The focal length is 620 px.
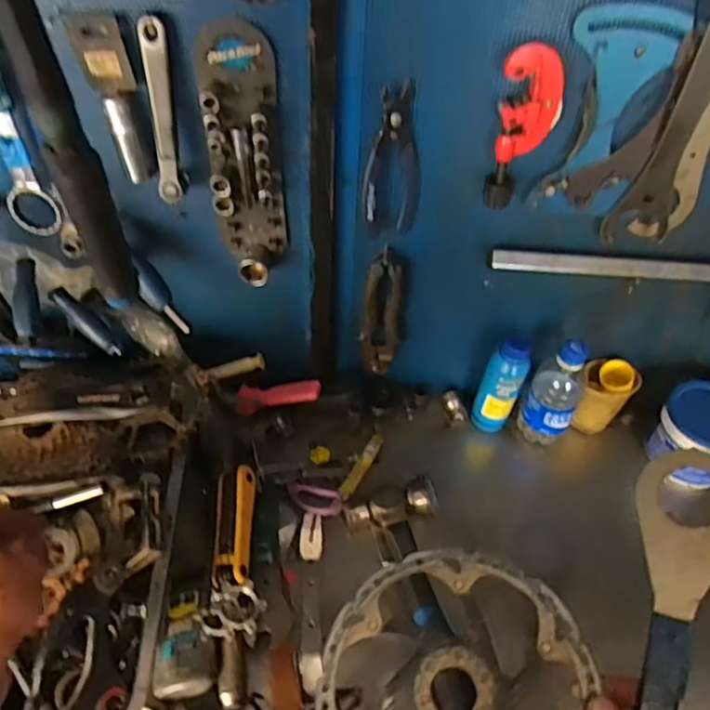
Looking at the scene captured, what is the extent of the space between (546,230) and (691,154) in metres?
0.149

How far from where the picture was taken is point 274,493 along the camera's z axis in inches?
28.02

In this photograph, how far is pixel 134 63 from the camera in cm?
54.1

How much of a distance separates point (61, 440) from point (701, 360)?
0.774 m

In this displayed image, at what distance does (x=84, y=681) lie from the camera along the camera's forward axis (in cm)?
51.2

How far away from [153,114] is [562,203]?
402 mm

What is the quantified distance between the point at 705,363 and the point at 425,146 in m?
0.468

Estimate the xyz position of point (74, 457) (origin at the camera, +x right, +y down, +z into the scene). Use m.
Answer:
(-0.305, 0.112, 0.674)

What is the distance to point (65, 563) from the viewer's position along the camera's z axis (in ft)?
1.837

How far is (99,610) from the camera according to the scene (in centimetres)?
54.1

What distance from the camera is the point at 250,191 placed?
2.035 feet

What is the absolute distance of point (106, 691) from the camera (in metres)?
0.511

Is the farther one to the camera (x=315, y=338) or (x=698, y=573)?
(x=315, y=338)

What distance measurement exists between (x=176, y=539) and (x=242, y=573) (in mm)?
76

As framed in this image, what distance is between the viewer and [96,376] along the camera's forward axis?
725 millimetres

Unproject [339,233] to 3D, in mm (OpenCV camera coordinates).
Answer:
(-17, -133, 682)

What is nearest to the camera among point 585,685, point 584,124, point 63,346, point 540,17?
point 585,685

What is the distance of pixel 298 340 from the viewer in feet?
2.568

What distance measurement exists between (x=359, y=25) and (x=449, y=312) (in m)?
0.350

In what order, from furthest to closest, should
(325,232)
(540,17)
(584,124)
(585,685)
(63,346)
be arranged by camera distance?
(63,346), (325,232), (584,124), (540,17), (585,685)

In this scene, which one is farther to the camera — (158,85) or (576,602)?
(576,602)

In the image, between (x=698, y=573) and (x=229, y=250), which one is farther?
(x=229, y=250)

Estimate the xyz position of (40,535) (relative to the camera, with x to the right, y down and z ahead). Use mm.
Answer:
(-273, 157, 538)
